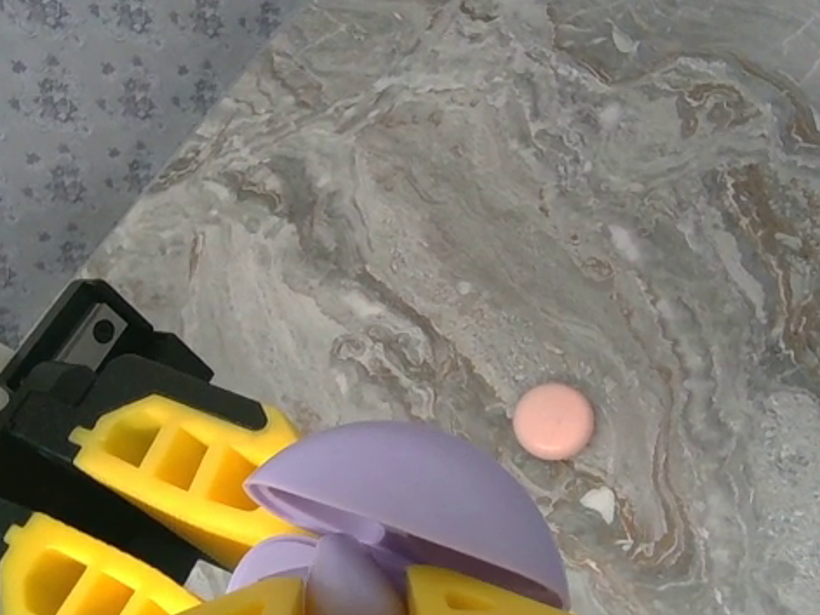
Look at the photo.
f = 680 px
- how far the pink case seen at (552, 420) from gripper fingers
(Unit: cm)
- 35.5 cm
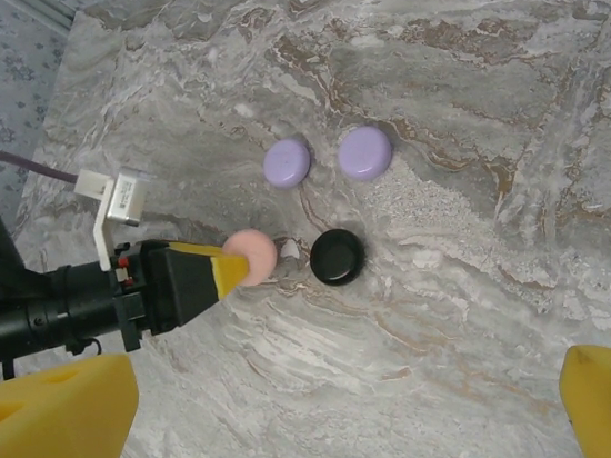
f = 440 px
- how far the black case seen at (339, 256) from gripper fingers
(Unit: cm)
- 26.9 cm
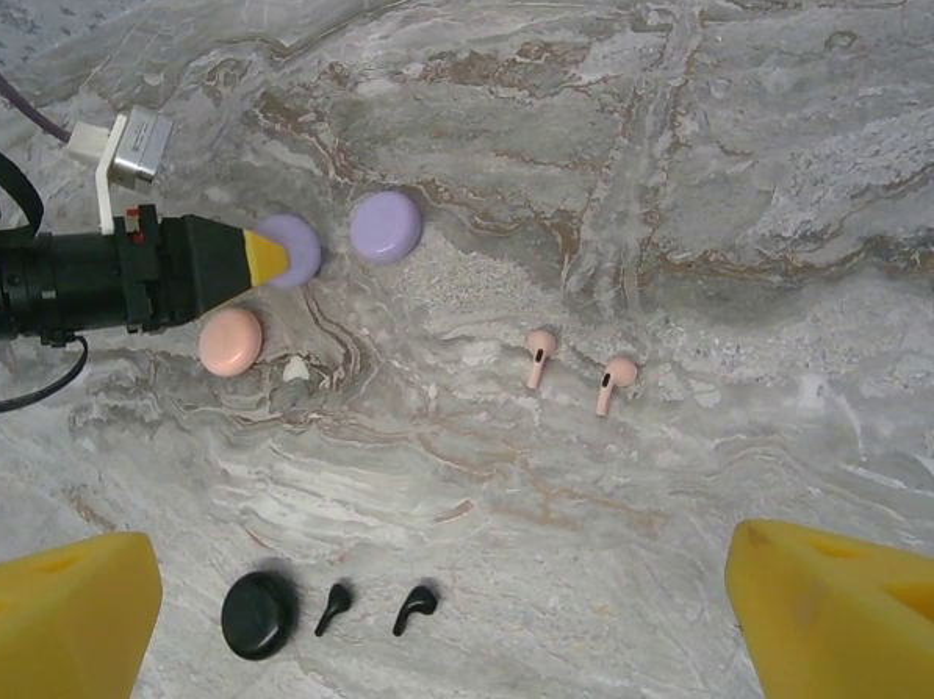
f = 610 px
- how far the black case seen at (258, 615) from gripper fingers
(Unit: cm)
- 31.5 cm
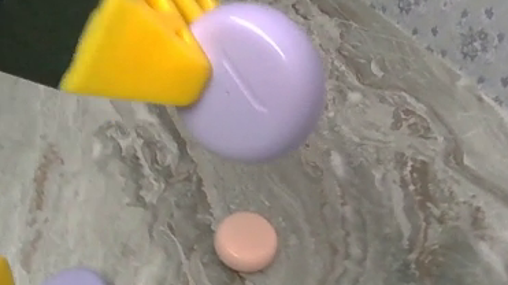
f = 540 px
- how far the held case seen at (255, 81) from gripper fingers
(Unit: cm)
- 6.8 cm
